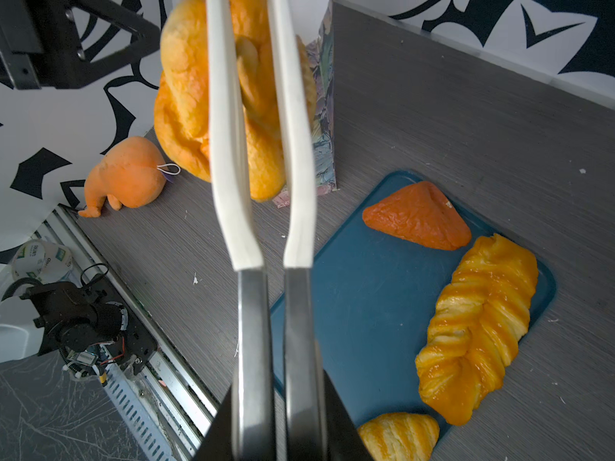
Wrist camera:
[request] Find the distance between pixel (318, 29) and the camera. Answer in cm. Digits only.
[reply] 21.1
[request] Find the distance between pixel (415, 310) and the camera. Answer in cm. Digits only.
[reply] 39.0
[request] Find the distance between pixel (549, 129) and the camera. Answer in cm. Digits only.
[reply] 44.2
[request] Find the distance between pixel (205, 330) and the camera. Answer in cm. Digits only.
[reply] 42.9
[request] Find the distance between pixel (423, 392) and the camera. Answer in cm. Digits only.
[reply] 33.9
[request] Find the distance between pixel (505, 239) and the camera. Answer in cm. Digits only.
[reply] 36.9
